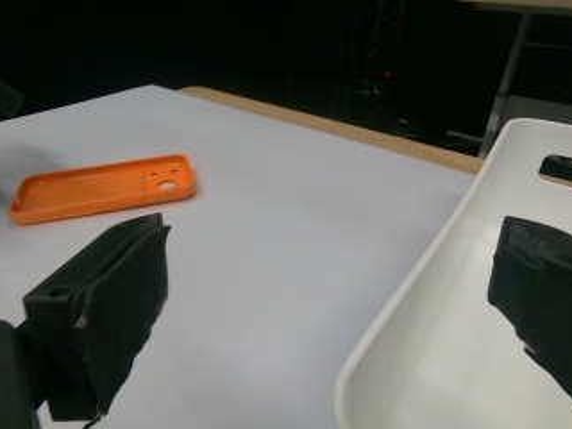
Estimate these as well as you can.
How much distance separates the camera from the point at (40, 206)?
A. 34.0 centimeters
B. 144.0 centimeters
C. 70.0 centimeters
A
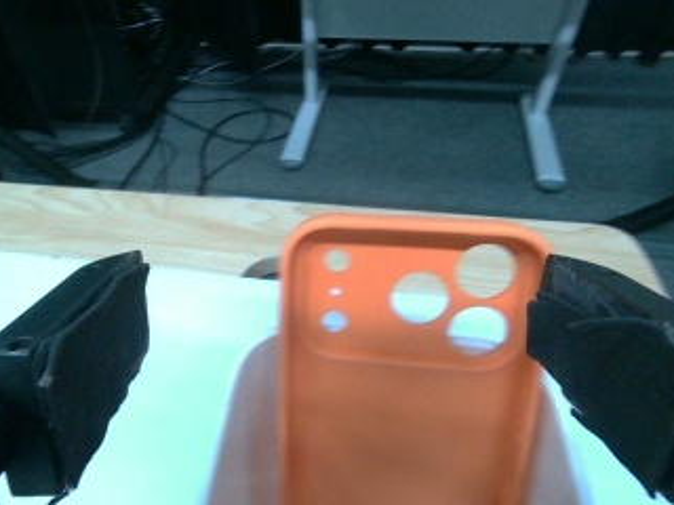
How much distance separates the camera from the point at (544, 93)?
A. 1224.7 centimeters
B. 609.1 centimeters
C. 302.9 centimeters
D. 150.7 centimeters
D
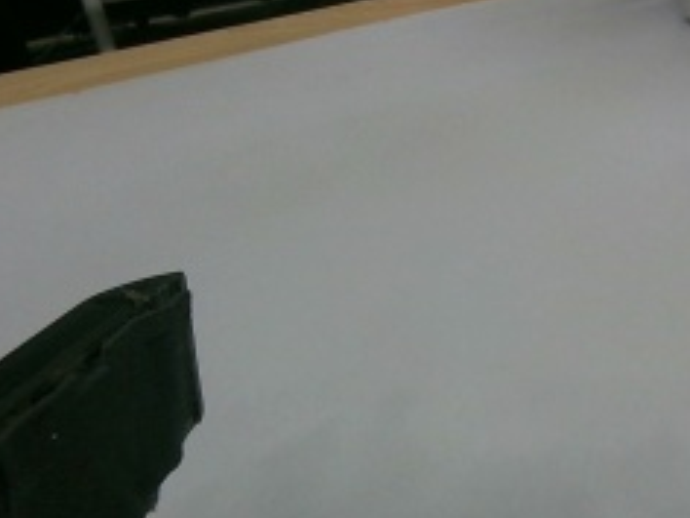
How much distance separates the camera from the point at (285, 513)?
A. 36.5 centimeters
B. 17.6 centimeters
B
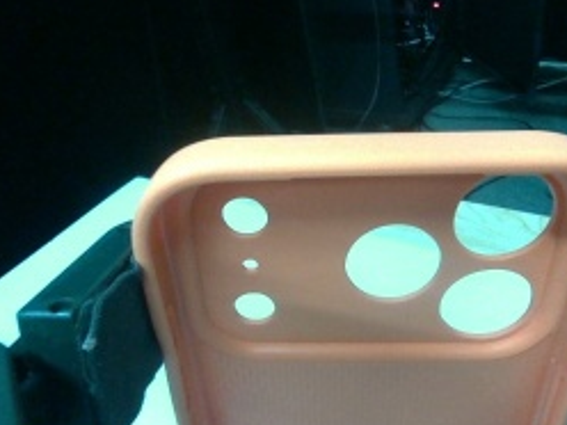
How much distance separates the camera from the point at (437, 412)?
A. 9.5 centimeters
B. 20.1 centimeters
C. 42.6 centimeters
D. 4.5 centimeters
A
